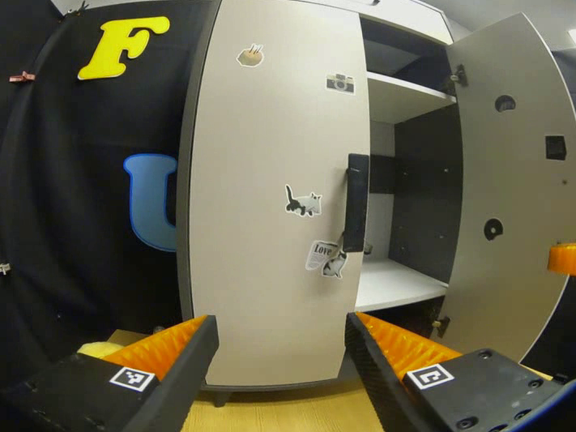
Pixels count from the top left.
farther-by the spot at (415, 102) vs the spot at (296, 14) (millimeters) = 156
measured depth of the spot at (92, 233) (millimeters) = 617
closest between the spot at (99, 87) and the spot at (223, 134) = spot at (223, 134)
distance from camera to the spot at (306, 186) (millimeters) = 349
